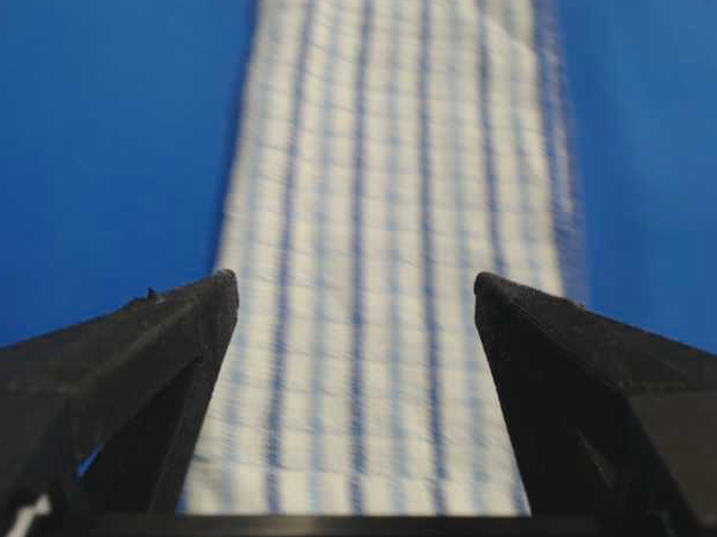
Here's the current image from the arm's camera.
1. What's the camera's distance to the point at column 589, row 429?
The distance from the camera to the point at column 589, row 429 is 102 mm.
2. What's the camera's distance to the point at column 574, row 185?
The distance from the camera to the point at column 574, row 185 is 305 mm.
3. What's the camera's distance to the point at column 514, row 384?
The distance from the camera to the point at column 514, row 384 is 141 mm.
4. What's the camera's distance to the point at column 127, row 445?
The distance from the camera to the point at column 127, row 445 is 131 mm.
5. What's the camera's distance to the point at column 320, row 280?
The distance from the camera to the point at column 320, row 280 is 269 mm.
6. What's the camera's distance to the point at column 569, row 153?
The distance from the camera to the point at column 569, row 153 is 312 mm.
